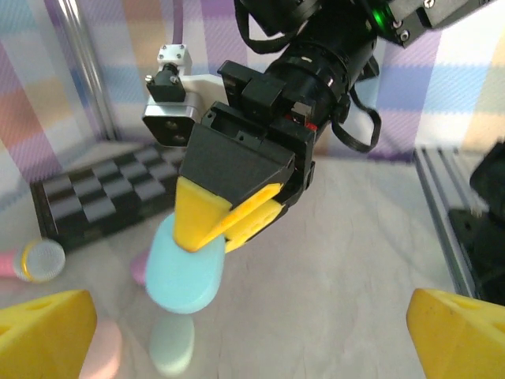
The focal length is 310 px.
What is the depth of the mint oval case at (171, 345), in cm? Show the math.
True size ≈ 4.3 cm
Edges: (149, 343), (193, 348)
Size in the image = sqrt((193 - 149)^2 + (348 - 343)^2) = 44 px
Depth = focal length * true size / size in the image = 310 * 4.3 / 44 = 30.3 cm
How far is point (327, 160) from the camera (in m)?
0.619
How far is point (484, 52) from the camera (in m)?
0.526
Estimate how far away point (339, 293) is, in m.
0.361
